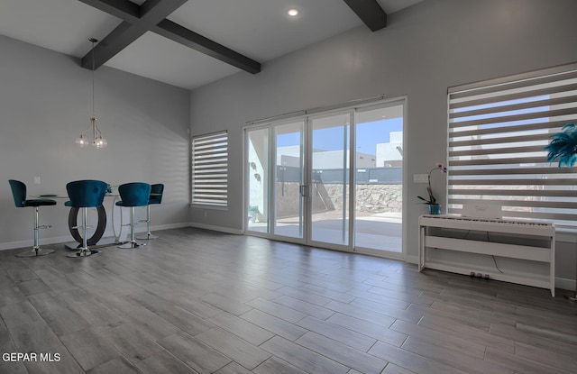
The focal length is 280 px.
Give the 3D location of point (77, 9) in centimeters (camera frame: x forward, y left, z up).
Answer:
(397, 294, 248)

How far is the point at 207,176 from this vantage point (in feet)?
23.1

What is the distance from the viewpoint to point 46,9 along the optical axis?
396cm

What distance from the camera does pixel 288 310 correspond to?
2.48 meters

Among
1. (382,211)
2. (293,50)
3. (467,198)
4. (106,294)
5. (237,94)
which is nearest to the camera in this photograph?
(106,294)

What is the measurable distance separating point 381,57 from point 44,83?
19.2 feet

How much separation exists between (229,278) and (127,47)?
451 centimetres

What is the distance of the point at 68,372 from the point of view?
165 cm

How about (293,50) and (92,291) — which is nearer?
(92,291)

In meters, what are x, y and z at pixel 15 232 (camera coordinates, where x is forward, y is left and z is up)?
(4.86, 4.66, -0.77)

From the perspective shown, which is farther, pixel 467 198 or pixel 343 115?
pixel 343 115

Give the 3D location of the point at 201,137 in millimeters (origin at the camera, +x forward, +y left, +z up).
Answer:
(7141, 2185, 1245)

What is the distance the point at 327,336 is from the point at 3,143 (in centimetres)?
592

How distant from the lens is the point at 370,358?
5.90 feet

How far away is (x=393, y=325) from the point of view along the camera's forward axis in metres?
2.21

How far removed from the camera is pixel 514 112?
3.36 meters

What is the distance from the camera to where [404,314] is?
2.41m

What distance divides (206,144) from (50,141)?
2983 millimetres

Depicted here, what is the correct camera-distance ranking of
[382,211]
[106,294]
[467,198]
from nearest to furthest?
1. [106,294]
2. [467,198]
3. [382,211]

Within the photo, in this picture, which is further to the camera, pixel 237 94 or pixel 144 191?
pixel 237 94

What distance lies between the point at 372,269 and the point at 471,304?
1.23m

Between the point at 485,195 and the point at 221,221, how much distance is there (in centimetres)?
514

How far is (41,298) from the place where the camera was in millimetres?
2697
